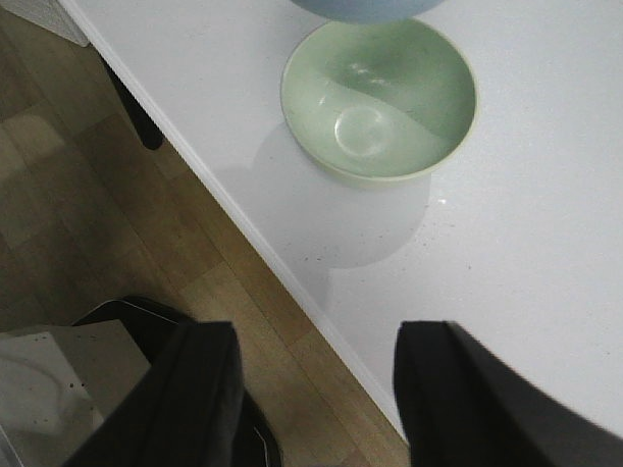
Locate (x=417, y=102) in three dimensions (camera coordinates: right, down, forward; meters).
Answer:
(0.080, -0.099, 0.381)

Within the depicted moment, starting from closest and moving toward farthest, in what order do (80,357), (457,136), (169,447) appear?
(169,447) → (457,136) → (80,357)

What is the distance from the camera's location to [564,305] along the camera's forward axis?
0.360 metres

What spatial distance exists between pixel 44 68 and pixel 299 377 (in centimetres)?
105.7

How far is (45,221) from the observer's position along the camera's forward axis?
120.6cm

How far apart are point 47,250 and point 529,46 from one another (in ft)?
3.676

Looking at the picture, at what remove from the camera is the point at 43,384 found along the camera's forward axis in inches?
24.33

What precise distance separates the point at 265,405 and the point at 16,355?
0.570 metres

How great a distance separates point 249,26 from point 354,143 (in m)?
0.149

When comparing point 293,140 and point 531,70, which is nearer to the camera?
point 293,140

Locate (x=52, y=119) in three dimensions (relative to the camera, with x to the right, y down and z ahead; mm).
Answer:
(-670, -294, 1298)

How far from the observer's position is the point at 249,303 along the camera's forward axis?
45.10 inches

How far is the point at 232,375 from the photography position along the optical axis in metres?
0.100

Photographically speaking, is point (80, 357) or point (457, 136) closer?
point (457, 136)

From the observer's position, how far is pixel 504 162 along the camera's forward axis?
1.297ft

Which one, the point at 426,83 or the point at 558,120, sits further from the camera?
the point at 558,120

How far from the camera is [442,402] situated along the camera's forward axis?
0.283 ft

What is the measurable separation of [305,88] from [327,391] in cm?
85.1

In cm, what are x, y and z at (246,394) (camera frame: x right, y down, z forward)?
(-14.0, 34.3, 108.2)

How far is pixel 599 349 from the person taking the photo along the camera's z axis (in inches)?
13.80

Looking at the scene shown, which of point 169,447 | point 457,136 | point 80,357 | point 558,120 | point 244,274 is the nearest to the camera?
point 169,447

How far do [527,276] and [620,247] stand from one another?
0.075m

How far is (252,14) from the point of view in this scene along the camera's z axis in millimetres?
437
